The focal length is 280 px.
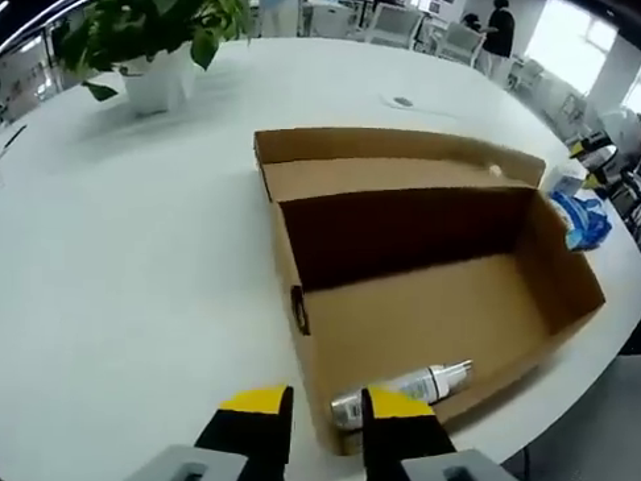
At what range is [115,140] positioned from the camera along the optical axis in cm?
36.9

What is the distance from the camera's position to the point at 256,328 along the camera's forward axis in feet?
0.713

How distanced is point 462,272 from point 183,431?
0.995ft

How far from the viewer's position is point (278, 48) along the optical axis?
27.52 inches

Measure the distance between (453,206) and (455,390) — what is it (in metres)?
0.159

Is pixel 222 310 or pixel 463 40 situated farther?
pixel 463 40

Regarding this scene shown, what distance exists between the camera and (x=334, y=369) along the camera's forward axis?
20.0 cm

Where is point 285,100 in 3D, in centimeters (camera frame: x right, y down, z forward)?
(-6.4, -25.5, 45.8)

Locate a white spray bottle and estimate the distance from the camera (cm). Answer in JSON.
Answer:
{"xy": [426, 384], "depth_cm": 17.1}

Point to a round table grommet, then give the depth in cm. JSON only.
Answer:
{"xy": [402, 102], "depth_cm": 51.4}

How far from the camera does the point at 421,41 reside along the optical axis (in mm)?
2721

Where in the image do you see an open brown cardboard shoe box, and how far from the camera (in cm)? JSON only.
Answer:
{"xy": [421, 298], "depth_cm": 24.5}

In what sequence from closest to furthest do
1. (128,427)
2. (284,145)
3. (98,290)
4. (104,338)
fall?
(128,427), (104,338), (98,290), (284,145)

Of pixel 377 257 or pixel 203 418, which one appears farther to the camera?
pixel 377 257

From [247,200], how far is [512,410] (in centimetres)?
35.6

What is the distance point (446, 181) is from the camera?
0.758 feet

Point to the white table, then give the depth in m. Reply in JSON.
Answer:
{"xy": [104, 258], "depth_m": 0.237}

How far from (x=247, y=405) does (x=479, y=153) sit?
40.0 cm

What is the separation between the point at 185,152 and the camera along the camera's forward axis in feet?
1.144

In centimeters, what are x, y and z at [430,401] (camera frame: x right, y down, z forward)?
(7.9, 11.5, 16.4)

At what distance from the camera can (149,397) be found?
0.553 ft

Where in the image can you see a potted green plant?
(157, 28)
